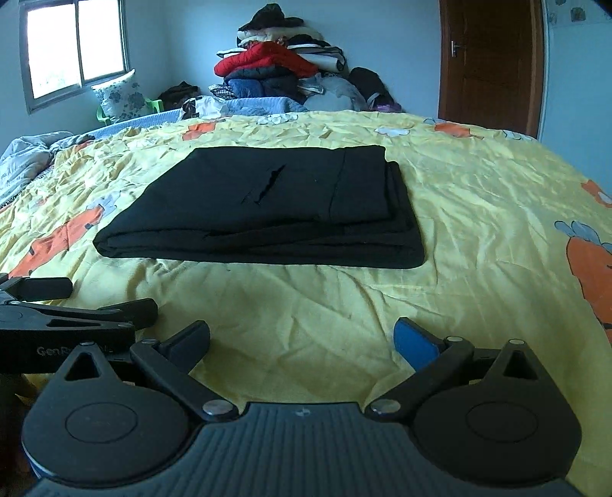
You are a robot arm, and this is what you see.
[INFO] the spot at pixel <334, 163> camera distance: 27.1 cm
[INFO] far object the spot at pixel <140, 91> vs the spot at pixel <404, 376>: the spot at pixel <140, 91>
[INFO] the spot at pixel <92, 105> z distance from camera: 167.9 cm
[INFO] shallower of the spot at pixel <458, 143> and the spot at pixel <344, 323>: the spot at pixel <344, 323>
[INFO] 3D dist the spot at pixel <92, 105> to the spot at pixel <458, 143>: 263.8 cm
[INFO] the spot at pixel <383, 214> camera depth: 19.7 cm
